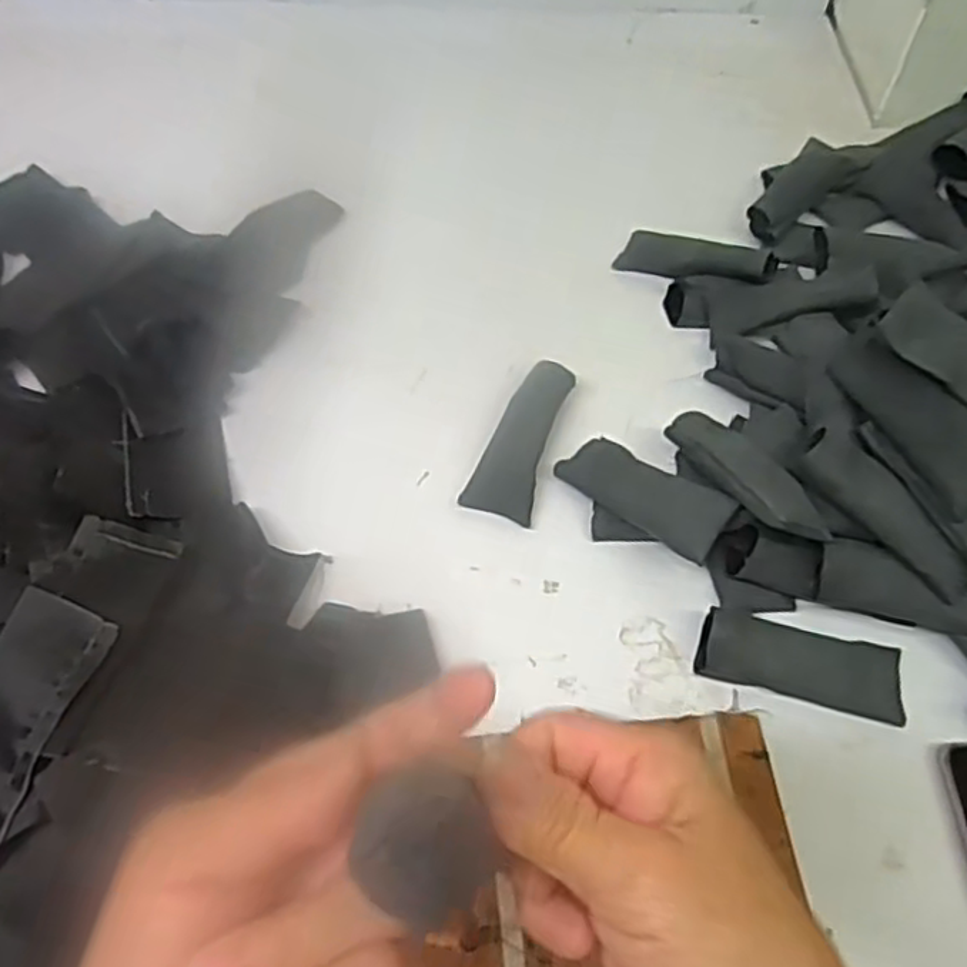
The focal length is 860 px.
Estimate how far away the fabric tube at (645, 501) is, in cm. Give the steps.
Edges: (557, 463), (709, 552)
Physical size: about 9.9 cm
Apparent size = sqrt((709 - 557)^2 + (552 - 463)^2) = 176 px
Depth = focal length * physical size / apparent size = 860 * 9.9 / 176 = 48.4 cm
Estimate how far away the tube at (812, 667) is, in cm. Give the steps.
Edges: (699, 638), (901, 688)
Physical size: about 10.8 cm
Apparent size = sqrt((901 - 699)^2 + (688 - 638)^2) = 208 px
Depth = focal length * physical size / apparent size = 860 * 10.8 / 208 = 44.7 cm
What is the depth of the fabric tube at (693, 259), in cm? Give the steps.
Edges: (624, 247), (771, 268)
Physical size: about 10.2 cm
Apparent size = sqrt((771 - 624)^2 + (268 - 247)^2) = 148 px
Depth = focal length * physical size / apparent size = 860 * 10.2 / 148 = 59.3 cm
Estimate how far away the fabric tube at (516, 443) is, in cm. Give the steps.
Edges: (544, 360), (493, 514)
Physical size: about 9.8 cm
Apparent size = sqrt((544 - 493)^2 + (514 - 360)^2) = 162 px
Depth = focal length * physical size / apparent size = 860 * 9.8 / 162 = 52.0 cm
